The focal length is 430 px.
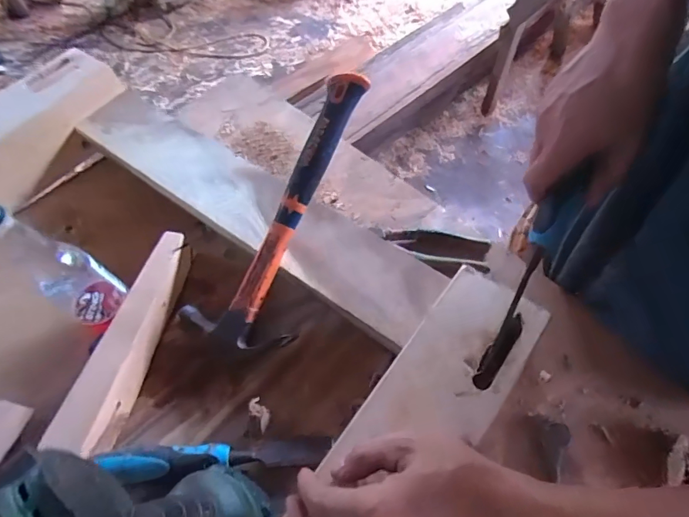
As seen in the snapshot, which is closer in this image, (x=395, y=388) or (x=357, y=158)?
(x=395, y=388)

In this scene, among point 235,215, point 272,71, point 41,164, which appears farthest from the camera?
point 272,71

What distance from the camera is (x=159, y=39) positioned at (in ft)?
7.872

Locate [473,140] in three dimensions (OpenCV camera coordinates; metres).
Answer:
(0.518, -0.470, 1.681)

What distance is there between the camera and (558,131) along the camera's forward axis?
1.006 ft

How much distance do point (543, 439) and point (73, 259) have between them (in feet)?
1.583

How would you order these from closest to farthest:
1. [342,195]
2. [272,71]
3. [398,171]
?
[342,195] < [398,171] < [272,71]

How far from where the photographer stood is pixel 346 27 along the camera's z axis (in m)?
2.272

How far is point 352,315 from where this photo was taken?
0.431 metres

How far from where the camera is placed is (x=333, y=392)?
446mm

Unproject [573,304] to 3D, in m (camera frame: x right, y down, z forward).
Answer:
(0.257, 0.051, 0.461)

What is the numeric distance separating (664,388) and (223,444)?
1.428 ft

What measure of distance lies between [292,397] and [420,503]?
8.24 inches

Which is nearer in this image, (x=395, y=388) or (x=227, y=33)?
(x=395, y=388)

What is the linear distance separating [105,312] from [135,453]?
0.149 m

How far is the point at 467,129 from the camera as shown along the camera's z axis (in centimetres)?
177.1

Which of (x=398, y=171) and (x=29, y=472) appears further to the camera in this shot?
(x=398, y=171)

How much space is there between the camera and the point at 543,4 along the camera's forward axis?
1453 millimetres

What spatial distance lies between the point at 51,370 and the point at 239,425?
23.5 cm

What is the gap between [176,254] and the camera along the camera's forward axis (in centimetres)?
51.1

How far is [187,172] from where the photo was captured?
55.6 centimetres

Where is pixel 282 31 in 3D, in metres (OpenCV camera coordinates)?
(-0.320, -1.203, 2.321)

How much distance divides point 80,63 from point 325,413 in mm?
581
